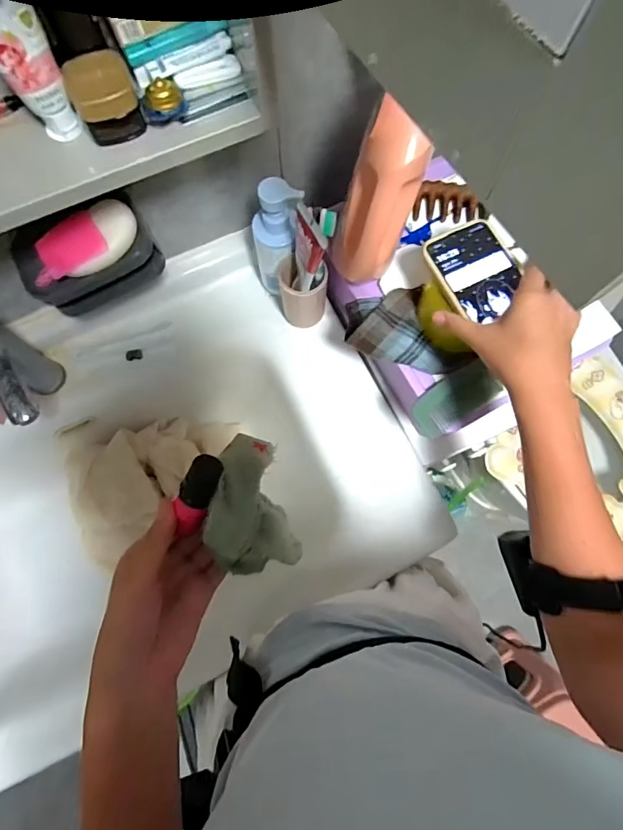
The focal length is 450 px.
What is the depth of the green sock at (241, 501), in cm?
33.1
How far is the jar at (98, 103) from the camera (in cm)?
32.5
